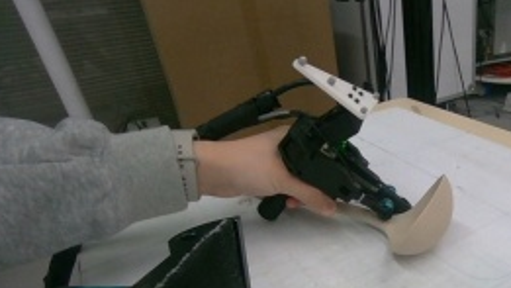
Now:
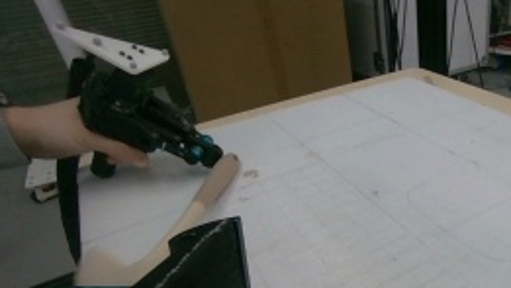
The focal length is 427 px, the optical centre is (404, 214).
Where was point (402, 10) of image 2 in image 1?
[390, 42]
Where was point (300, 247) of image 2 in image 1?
[294, 271]
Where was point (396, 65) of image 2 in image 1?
[385, 95]
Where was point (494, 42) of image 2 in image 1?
[480, 70]
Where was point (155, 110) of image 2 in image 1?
moved
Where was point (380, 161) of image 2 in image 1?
hidden
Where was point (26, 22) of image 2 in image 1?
[21, 56]
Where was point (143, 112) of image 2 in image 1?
moved
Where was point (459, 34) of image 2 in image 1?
[445, 63]
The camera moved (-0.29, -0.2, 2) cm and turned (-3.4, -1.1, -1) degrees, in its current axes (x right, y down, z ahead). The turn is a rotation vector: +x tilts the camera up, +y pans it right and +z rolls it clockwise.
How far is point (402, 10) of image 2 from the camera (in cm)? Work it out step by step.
Same point in image 1: (390, 42)
Lens distortion: small
With the camera's turn undone = (390, 42) rotated by (3.4, 1.1, 1) degrees = (401, 12)
Shift in y = 12 - 10 = 2 px, too small to triangulate
Depth by eye ≈ 156.1 cm
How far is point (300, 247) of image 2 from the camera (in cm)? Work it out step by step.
Same point in image 1: (294, 271)
Lens distortion: small
With the camera's turn undone = (294, 271) rotated by (3.4, 1.1, 1) degrees = (303, 243)
Shift in y = 243 - 247 = -4 px, too small to triangulate
Depth by eye ≈ 36.5 cm
